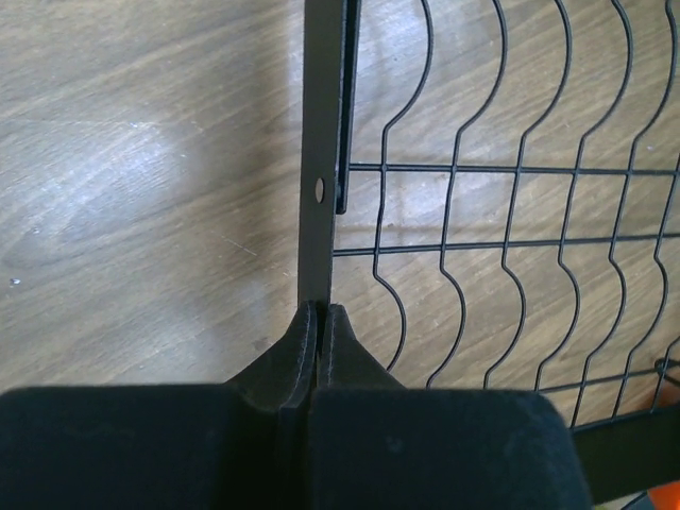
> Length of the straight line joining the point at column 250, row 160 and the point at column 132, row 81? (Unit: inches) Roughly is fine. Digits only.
2
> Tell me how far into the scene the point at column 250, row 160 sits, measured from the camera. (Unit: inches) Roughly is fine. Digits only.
7
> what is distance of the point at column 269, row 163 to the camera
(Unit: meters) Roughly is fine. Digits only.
0.19
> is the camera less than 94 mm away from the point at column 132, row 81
Nope
